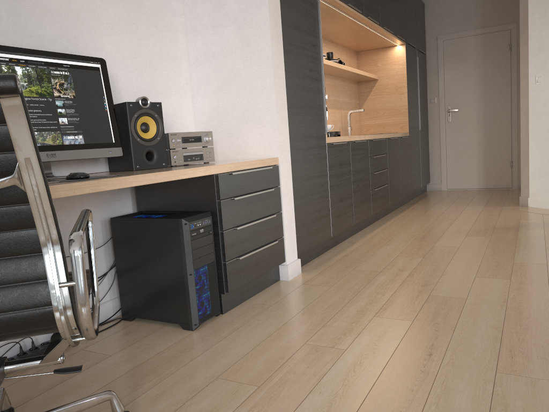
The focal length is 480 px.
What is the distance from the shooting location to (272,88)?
2767 mm

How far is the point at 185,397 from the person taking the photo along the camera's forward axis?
1614 millimetres

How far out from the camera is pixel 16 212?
1008 mm

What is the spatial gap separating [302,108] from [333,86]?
87.1 inches

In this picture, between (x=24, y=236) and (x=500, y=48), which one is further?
(x=500, y=48)

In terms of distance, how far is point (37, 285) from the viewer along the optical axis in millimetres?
1045

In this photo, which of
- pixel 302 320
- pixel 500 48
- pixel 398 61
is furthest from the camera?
pixel 500 48

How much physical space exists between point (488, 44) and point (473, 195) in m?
2.01

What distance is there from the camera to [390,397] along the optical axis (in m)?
1.52

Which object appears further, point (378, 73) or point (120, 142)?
point (378, 73)

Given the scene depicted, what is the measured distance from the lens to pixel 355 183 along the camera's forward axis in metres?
4.00

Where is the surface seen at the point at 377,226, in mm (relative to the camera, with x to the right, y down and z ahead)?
(955, 192, 4421)

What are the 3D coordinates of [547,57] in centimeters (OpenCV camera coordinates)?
(273, -149, 476)

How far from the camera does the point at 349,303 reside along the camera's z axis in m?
2.41

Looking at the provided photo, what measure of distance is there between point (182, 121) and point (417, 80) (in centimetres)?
416

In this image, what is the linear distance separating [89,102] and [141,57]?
64 centimetres

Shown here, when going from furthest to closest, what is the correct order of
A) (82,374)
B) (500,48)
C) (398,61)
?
(500,48)
(398,61)
(82,374)

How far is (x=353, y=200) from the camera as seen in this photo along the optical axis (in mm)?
3962

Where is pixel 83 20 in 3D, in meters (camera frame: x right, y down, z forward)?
(-0.93, -0.90, 2.32)

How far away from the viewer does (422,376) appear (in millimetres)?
1636

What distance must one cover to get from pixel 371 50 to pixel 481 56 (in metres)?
1.66

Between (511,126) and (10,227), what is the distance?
6.51 metres
